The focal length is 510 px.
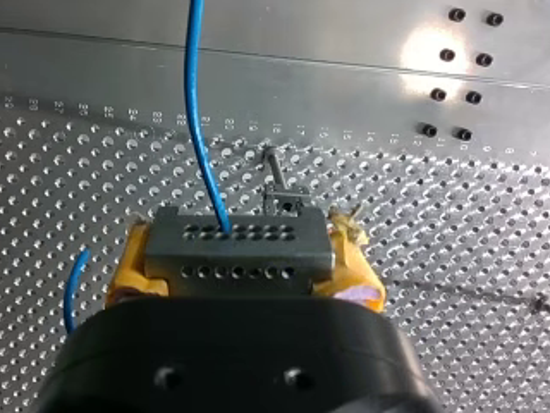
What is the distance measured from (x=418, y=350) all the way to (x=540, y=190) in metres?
0.189

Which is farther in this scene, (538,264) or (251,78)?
(538,264)

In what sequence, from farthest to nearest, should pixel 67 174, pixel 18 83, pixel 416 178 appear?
pixel 416 178 > pixel 67 174 > pixel 18 83

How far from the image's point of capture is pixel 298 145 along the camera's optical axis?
0.440 m

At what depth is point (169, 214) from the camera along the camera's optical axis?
0.131m

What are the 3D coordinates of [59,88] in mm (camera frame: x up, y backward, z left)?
(95, -406, 174)

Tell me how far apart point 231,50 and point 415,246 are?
0.792 feet

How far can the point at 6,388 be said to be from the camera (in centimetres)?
50.6

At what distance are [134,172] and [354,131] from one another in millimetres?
191

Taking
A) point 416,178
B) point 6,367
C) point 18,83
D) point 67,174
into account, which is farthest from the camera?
point 6,367

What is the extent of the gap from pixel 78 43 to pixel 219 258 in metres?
0.339

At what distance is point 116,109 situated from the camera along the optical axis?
416 millimetres

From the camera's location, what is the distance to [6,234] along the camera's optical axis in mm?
447

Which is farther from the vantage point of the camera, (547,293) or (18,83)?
(547,293)

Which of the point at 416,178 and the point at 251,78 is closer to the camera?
the point at 251,78

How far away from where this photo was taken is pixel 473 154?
0.456 metres

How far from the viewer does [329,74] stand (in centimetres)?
42.1

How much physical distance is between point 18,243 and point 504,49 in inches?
17.48

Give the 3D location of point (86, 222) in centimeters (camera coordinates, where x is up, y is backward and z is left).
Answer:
(-1.5, -44.9, 16.8)

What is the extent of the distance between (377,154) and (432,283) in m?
0.142

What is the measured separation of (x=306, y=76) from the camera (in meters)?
0.420

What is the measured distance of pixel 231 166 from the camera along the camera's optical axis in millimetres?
442

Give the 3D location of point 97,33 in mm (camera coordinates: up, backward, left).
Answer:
(134, -393, 138)
